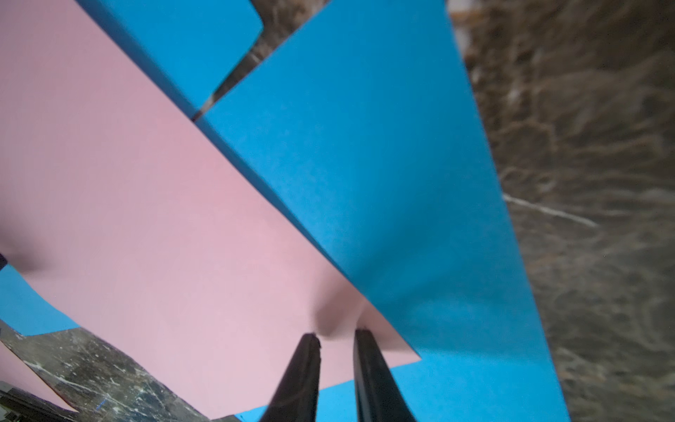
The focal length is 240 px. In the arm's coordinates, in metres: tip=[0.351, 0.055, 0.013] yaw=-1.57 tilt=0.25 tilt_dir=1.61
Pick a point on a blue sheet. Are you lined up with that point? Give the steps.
Blue sheet: at (350, 129)
Where the gripper would land: (338, 339)
Error right in the image ≈ 0.003 m
Error up in the image ≈ 0.078 m
Image right, in the arm's axes = (cos(yaw), sin(yaw)) = (cos(-1.57), sin(-1.57)) = (0.001, -1.000)
Image up, in the arm's axes = (-sin(yaw), cos(yaw)) = (1.000, 0.001)
Move = error right × image right + error up × image up = 0.003 × (0.001, -1.000) + 0.078 × (1.000, 0.001) = (0.078, -0.003) m
Target = tip + move = (0.351, 0.055) + (0.078, -0.003) = (0.429, 0.052) m
Length of the move = √(0.078² + (-0.003)²) = 0.078 m
Lined up (within 0.02 m)? 0.078 ≥ 0.02, so no
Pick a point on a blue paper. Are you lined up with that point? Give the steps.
Blue paper: at (186, 40)
Where the gripper would land: (338, 339)
Error right in the image ≈ -0.040 m
Error up in the image ≈ 0.097 m
Image right, in the arm's axes = (cos(yaw), sin(yaw)) = (cos(-1.57), sin(-1.57)) = (0.001, -1.000)
Image up, in the arm's axes = (-sin(yaw), cos(yaw)) = (1.000, 0.001)
Move = error right × image right + error up × image up = -0.040 × (0.001, -1.000) + 0.097 × (1.000, 0.001) = (0.097, 0.040) m
Target = tip + move = (0.351, 0.055) + (0.097, 0.040) = (0.448, 0.095) m
Length of the move = √(0.097² + 0.040²) = 0.105 m
Lined up (within 0.02 m)? 0.105 ≥ 0.02, so no
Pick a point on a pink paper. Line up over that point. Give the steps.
Pink paper: at (179, 267)
Where the gripper would land: (338, 339)
Error right in the image ≈ -0.067 m
Error up in the image ≈ 0.023 m
Image right, in the arm's axes = (cos(yaw), sin(yaw)) = (cos(-1.57), sin(-1.57)) = (0.001, -1.000)
Image up, in the arm's axes = (-sin(yaw), cos(yaw)) = (1.000, 0.001)
Move = error right × image right + error up × image up = -0.067 × (0.001, -1.000) + 0.023 × (1.000, 0.001) = (0.023, 0.067) m
Target = tip + move = (0.351, 0.055) + (0.023, 0.067) = (0.374, 0.122) m
Length of the move = √(0.023² + 0.067²) = 0.071 m
Lined up already (within 0.02 m)? 0.071 ≥ 0.02, so no
